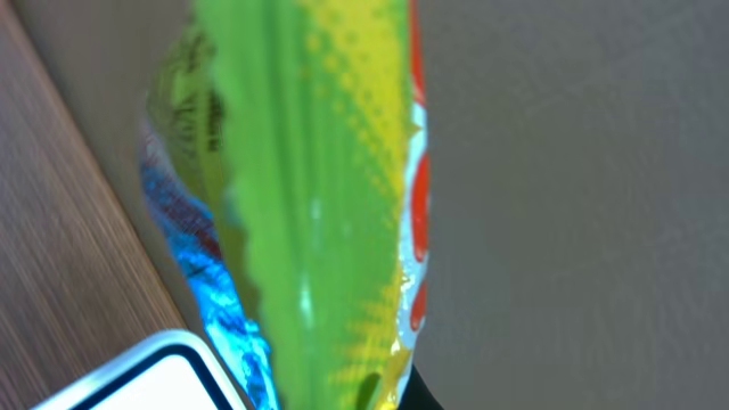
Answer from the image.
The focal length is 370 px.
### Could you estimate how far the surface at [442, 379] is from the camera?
Close to 23.4cm.

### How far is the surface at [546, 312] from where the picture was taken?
20.5cm.

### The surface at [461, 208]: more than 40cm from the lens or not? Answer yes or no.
No

